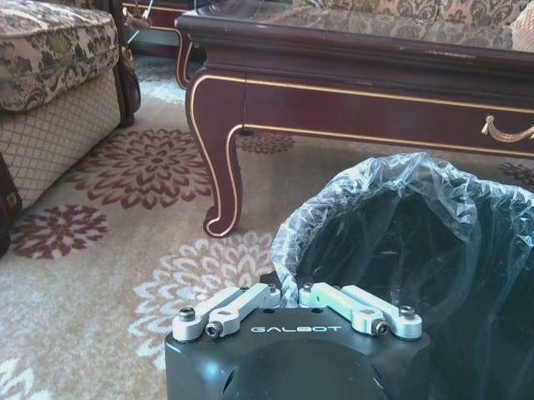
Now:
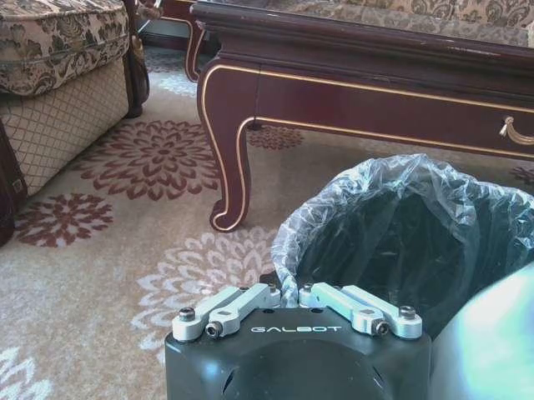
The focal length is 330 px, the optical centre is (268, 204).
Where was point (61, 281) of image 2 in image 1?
[58, 292]
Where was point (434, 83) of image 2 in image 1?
[415, 86]
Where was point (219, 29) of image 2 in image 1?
[205, 41]
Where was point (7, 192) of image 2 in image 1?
[2, 206]
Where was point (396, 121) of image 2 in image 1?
[381, 123]
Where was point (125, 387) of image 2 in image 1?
[123, 394]
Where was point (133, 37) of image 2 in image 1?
[123, 48]
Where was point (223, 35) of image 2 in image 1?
[208, 46]
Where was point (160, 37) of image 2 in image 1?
[150, 45]
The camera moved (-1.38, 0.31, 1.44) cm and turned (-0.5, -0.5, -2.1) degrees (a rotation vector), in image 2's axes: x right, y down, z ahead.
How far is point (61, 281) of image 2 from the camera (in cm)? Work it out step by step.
Match in image 1: (58, 292)
Lens distortion: small
With the camera's turn undone = (58, 292) rotated by (0.5, 0.5, 2.1) degrees = (59, 281)
Disparity in x = 59 − 61 = -2 px, too small to triangulate
Depth by eye ≈ 66.4 cm
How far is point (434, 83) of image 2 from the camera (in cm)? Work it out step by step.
Match in image 1: (415, 86)
Lens distortion: small
With the camera's turn undone = (415, 86) rotated by (0.5, 0.5, 2.1) degrees = (423, 88)
Disparity in x = 423 − 434 = -11 px
Pixels from centre = 423 − 268 = 155 px
Depth = (focal length × move right − pixels from centre × move ahead) / disparity = (330 × (-1.38) − 155 × 1.44) / (-11) = (-455.4 − 223.2) / (-11) = -678.6 / (-11) = 61.7 cm
